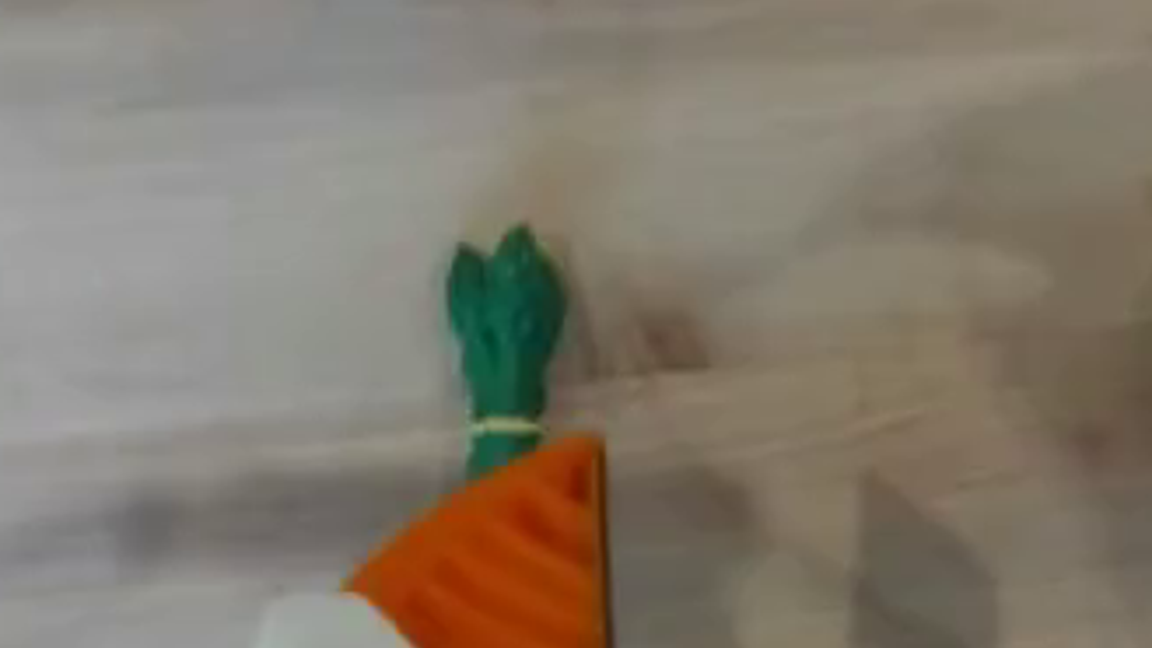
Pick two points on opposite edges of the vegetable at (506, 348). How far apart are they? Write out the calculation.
Real size ≈ 3.1 cm
Edge pixels: (455, 355), (563, 341)
Size in the image = √((563 - 455)² + (355 - 341)²) = 109 px
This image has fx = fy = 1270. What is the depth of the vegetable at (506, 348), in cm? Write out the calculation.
Distance = focal length × real size / size in the image = 1270 × 3.1 / 109 = 36.1 cm
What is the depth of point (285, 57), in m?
0.382
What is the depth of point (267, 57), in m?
0.381
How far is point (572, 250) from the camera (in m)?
0.384
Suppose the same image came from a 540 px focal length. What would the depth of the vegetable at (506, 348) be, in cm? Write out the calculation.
Distance = focal length × real size / size in the image = 540 × 3.1 / 109 = 15.4 cm
